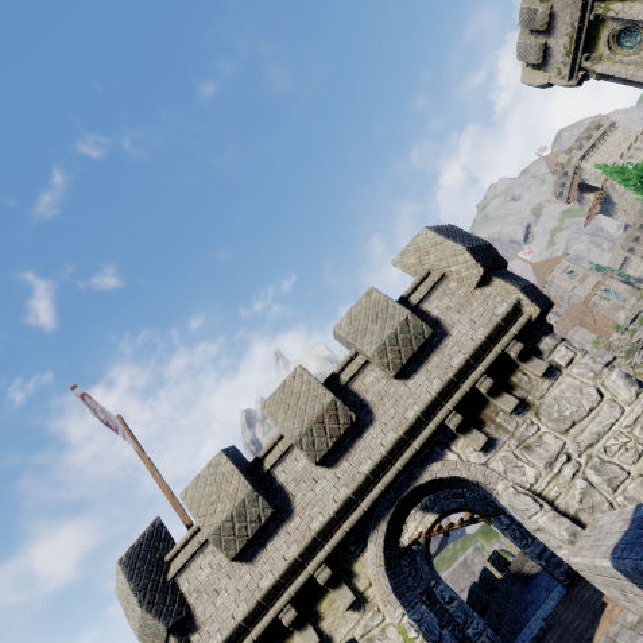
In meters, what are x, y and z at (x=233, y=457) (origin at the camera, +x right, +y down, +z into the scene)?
(-1.99, 3.09, 9.63)

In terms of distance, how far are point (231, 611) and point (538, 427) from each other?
710 cm

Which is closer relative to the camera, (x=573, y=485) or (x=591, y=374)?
(x=573, y=485)

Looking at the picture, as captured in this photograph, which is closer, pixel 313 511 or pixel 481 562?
pixel 313 511

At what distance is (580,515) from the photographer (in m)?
7.86

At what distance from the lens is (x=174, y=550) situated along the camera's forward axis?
30.5ft

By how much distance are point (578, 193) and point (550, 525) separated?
88142 millimetres

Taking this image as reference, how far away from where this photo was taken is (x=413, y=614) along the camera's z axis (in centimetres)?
812

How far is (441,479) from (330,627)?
140 inches

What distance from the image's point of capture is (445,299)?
10022mm

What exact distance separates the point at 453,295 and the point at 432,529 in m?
9.69

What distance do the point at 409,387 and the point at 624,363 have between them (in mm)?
82880

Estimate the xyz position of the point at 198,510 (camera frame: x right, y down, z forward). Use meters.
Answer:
(-2.61, 4.01, 8.99)

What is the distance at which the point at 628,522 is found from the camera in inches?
215

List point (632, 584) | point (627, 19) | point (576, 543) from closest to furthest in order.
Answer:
point (632, 584) < point (576, 543) < point (627, 19)

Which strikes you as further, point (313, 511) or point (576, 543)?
point (313, 511)

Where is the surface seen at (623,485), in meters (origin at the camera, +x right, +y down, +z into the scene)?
(5.39, 2.95, 7.87)

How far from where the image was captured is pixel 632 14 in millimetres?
24281

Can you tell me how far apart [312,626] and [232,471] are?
3.31 m

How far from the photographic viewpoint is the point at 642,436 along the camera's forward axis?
320 inches

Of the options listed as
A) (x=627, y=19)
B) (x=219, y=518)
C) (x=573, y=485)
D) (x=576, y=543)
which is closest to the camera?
(x=576, y=543)

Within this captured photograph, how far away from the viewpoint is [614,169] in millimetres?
30980

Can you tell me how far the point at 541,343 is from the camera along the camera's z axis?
9.42 meters
